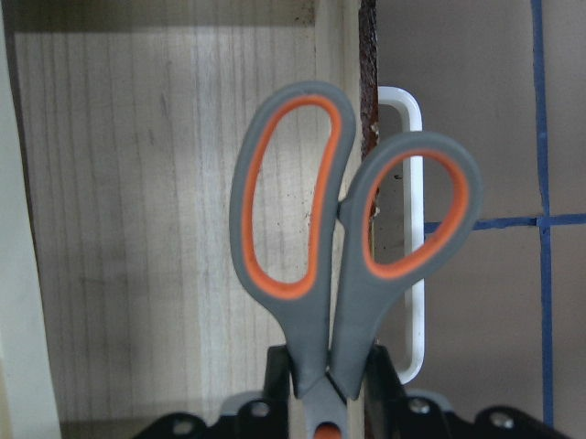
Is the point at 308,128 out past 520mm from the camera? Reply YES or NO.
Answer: NO
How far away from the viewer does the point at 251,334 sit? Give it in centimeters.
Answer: 27.1
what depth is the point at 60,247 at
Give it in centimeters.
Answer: 25.8
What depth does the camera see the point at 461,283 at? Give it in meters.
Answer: 0.400
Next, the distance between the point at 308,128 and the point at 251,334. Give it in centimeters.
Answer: 13.5
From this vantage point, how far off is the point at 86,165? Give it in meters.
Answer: 0.256
